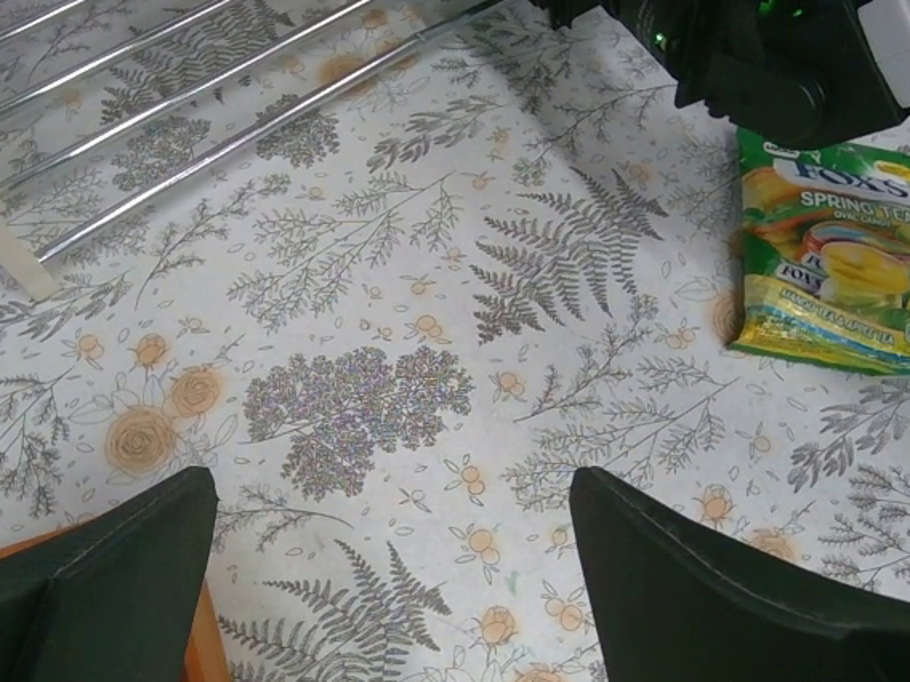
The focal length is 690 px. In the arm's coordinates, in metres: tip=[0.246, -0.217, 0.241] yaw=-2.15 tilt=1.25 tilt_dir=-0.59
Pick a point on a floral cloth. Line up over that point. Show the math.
Floral cloth: pixel (406, 319)
Going straight down, the gripper lands at: (389, 584)
Gap right in the image ≈ 0.008 m
Gap up in the image ≈ 0.154 m
Image right, in the arm's axes = (cos(yaw), sin(yaw)) = (cos(-2.15), sin(-2.15)) = (-0.547, -0.837)
Image up, in the arm's axes = (-sin(yaw), cos(yaw)) = (0.837, -0.547)
Move = gap right × image right + gap up × image up = 0.008 × (-0.547, -0.837) + 0.154 × (0.837, -0.547) = (0.125, -0.091) m
Goal = tip + move = (0.246, -0.217) + (0.125, -0.091) = (0.371, -0.308) m
Distance to move = √(0.125² + (-0.091)²) = 0.155 m
Lined up to begin with (within 0.02 m)? 0.155 ≥ 0.02, so no
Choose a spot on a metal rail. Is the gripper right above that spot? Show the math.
Metal rail: pixel (193, 164)
Going straight down, the gripper lands at: (389, 584)
Gap right in the image ≈ -0.125 m
Gap up in the image ≈ 0.246 m
Image right, in the arm's axes = (cos(yaw), sin(yaw)) = (cos(-2.15), sin(-2.15)) = (-0.547, -0.837)
Image up, in the arm's axes = (-sin(yaw), cos(yaw)) = (0.837, -0.547)
Move = gap right × image right + gap up × image up = -0.125 × (-0.547, -0.837) + 0.246 × (0.837, -0.547) = (0.274, -0.030) m
Goal = tip + move = (0.246, -0.217) + (0.274, -0.030) = (0.520, -0.247) m
Distance to move = √(0.274² + (-0.030)²) = 0.276 m
Lined up (within 0.02 m)? 0.276 ≥ 0.02, so no
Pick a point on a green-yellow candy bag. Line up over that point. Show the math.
Green-yellow candy bag: pixel (854, 308)
Going straight down, the gripper lands at: (389, 584)
Gap right in the image ≈ 0.265 m
Gap up in the image ≈ 0.150 m
Image right, in the arm's axes = (cos(yaw), sin(yaw)) = (cos(-2.15), sin(-2.15)) = (-0.547, -0.837)
Image up, in the arm's axes = (-sin(yaw), cos(yaw)) = (0.837, -0.547)
Move = gap right × image right + gap up × image up = 0.265 × (-0.547, -0.837) + 0.150 × (0.837, -0.547) = (-0.019, -0.304) m
Goal = tip + move = (0.246, -0.217) + (-0.019, -0.304) = (0.227, -0.521) m
Distance to move = √((-0.019)² + (-0.304)²) = 0.305 m
Lined up to begin with (within 0.02 m)? 0.305 ≥ 0.02, so no
